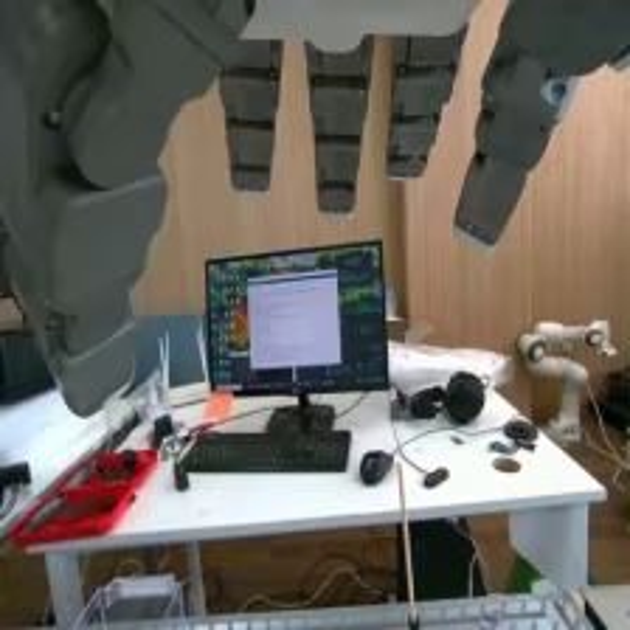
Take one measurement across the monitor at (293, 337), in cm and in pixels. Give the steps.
Real span ≈ 52.5 cm
Opposite edges: (210, 342), (385, 333)
Span in pixels = √((385 − 210)² + (342 − 333)²) = 175 px
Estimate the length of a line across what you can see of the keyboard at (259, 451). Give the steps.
Real span ≈ 43.3 cm
Opposite edges: (189, 451), (347, 451)
Span in pixels = 347 − 189 = 158 px
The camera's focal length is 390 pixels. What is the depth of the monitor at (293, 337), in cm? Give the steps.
Depth = focal length × real span / span in pixels = 390 × 52.5 / 175 = 117.0 cm
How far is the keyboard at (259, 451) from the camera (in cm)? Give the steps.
Depth = focal length × real span / span in pixels = 390 × 43.3 / 158 = 106.9 cm
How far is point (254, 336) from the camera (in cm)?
115.9
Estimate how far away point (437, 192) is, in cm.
254.2
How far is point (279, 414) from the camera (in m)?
1.210
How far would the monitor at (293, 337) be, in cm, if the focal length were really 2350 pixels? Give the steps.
Depth = focal length × real span / span in pixels = 2350 × 52.5 / 175 = 705.0 cm
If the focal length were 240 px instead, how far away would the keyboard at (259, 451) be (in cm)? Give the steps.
Depth = focal length × real span / span in pixels = 240 × 43.3 / 158 = 65.8 cm
